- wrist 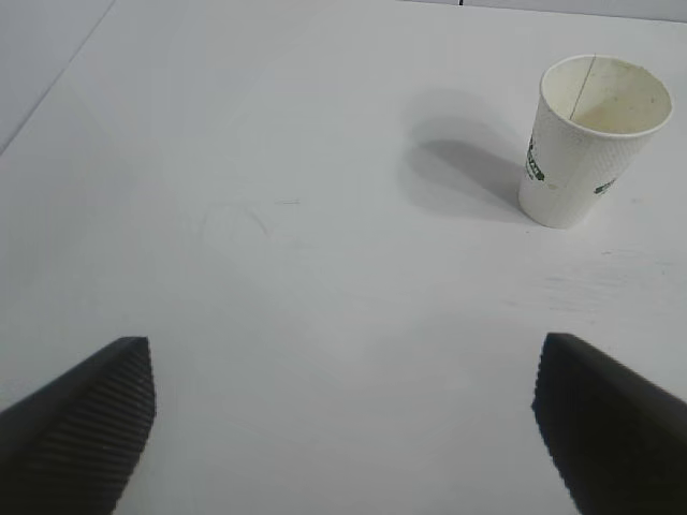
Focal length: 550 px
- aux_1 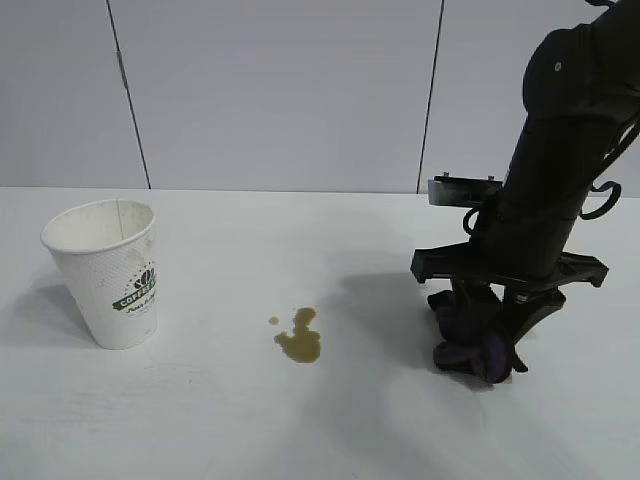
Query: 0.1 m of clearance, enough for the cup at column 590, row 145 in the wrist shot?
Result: Yes
